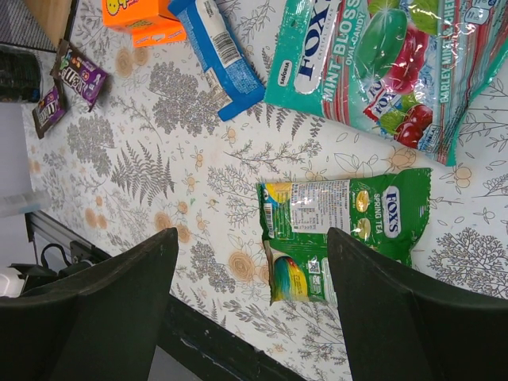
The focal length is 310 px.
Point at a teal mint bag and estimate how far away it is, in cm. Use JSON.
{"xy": [394, 69], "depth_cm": 22.6}
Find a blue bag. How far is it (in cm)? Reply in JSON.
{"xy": [236, 89], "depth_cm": 32.1}
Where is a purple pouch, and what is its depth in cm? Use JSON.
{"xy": [73, 67], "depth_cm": 48.9}
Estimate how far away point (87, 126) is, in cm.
52.7
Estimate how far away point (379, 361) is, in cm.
8.7
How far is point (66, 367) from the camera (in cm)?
6.6
